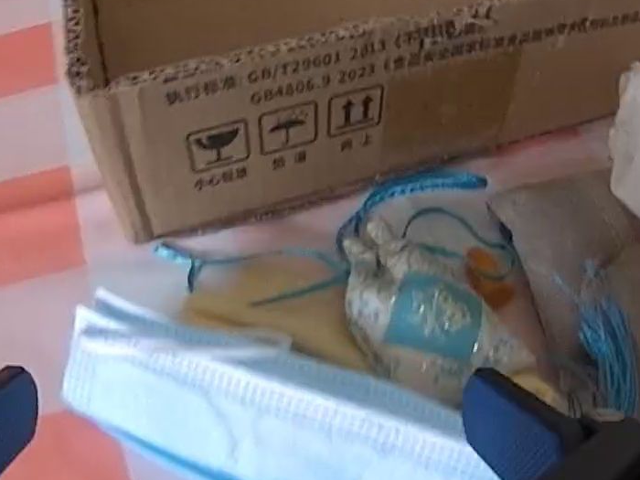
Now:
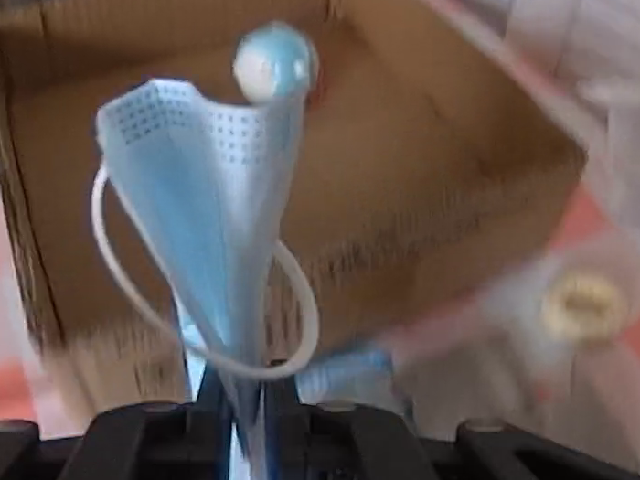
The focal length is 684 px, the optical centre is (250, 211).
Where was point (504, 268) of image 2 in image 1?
[611, 101]
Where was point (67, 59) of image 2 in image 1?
out of view
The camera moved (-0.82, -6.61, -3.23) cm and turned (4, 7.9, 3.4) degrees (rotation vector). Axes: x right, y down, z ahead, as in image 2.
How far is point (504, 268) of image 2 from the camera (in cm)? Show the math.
Same point in image 1: (611, 101)
Lens distortion: too large to triangulate
Depth by eye ≈ 32.6 cm
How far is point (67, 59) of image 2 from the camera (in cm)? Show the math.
Same point in image 1: out of view, so can't triangulate
Depth by eye ≈ 42.2 cm
